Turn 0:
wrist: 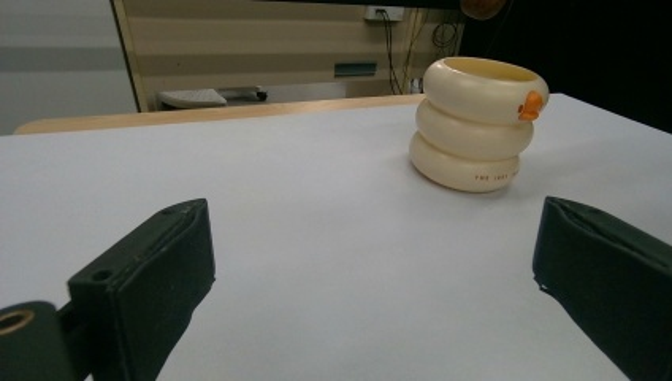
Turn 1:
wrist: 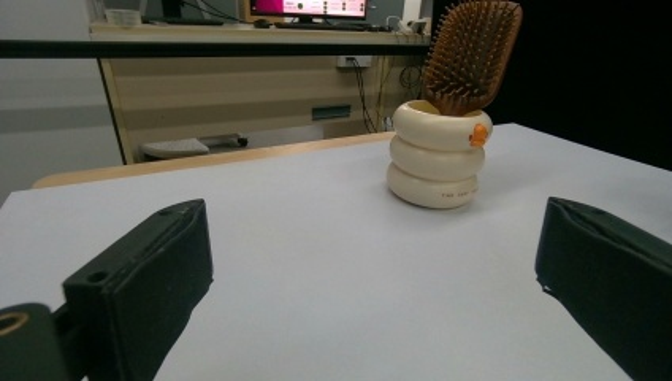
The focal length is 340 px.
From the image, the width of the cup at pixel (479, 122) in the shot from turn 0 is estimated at 9.6 cm.
